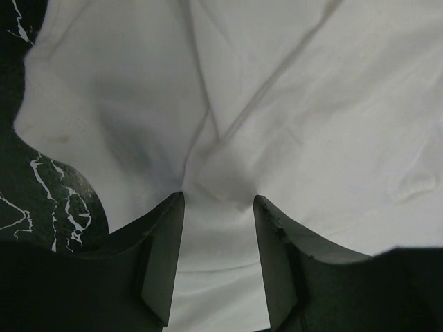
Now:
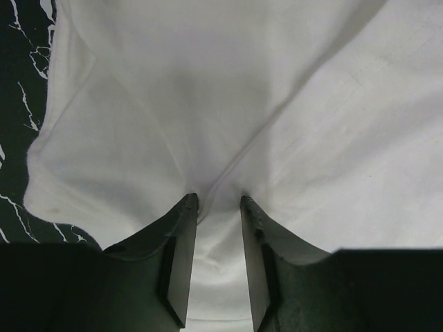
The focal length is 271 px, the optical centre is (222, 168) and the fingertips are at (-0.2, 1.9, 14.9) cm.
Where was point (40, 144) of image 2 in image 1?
[46, 51]
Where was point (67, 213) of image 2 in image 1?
[76, 144]
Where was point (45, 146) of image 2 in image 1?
[54, 53]
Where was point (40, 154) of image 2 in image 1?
[50, 61]
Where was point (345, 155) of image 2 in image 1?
[359, 81]
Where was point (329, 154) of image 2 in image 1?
[346, 81]
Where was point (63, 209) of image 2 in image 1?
[74, 138]
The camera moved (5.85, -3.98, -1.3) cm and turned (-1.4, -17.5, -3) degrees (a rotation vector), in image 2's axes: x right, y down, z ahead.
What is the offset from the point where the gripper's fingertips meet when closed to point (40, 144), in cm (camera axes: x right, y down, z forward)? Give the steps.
Same point in image 1: (46, 51)
Lens distortion: small
Corrected for the turn = (46, 51) rotated by (1.4, 17.5, 3) degrees = (151, 53)
Parallax in x = 151 - 40 = 111 px
Pixels from centre = 151 - 222 = -71 px
Depth = (focal length * move right - pixels from centre * move ahead) / parallax = (271 * 5.85 - (-71) * (-1.3)) / 111 = (1585.35 - 92.3) / 111 = 1493.05 / 111 = 13.5 cm
Right of the camera = (x - centre x) * depth / focal length = (40 - 222) * 13.5 / 271 = -9.1 cm
Down from the camera = (y - centre y) * depth / focal length = (144 - 168) * 13.5 / 271 = -1.2 cm
From the fingertips = (right, down, depth) - fingertips = (-9.1, -1.2, 13.5) - (-0.2, 1.9, 14.9) = (-8.9, -3.1, -1.4) cm
Between the fingers? no
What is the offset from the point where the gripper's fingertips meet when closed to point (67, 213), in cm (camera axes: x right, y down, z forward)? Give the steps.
Same point in image 1: (76, 144)
Lens distortion: small
Corrected for the turn = (76, 144) rotated by (1.4, 17.5, 3) degrees = (171, 135)
Parallax in x = 171 - 67 = 104 px
Pixels from centre = 171 - 222 = -51 px
Depth = (focal length * move right - pixels from centre * move ahead) / parallax = (271 * 5.85 - (-51) * (-1.3)) / 104 = (1585.35 - 66.3) / 104 = 1519.05 / 104 = 14.6 cm
Right of the camera ≈ -8.5 cm
Down from the camera ≈ 2.4 cm
From the fingertips = (right, down, depth) - fingertips = (-8.5, 2.4, 14.6) - (-0.2, 1.9, 14.9) = (-8.3, 0.5, -0.3) cm
Between the fingers? no
